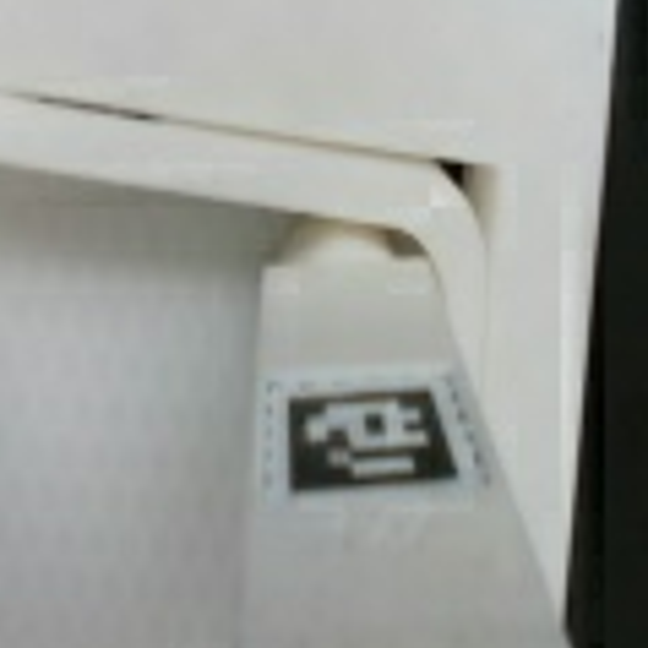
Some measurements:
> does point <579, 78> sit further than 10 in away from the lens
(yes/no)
no
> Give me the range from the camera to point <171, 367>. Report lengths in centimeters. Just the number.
19.0
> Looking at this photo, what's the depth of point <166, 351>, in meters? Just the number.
0.190
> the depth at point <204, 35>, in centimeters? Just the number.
15.6
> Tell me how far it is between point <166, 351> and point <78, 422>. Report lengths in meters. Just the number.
0.021
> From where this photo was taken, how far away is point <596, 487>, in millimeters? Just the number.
203
